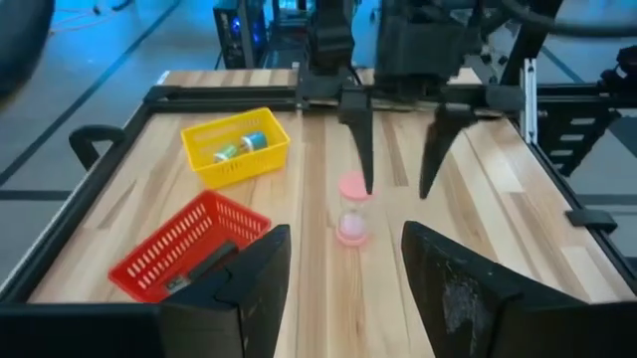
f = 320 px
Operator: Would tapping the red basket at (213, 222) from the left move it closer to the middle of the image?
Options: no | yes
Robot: yes
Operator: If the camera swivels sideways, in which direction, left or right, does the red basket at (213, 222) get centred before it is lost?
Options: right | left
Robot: left
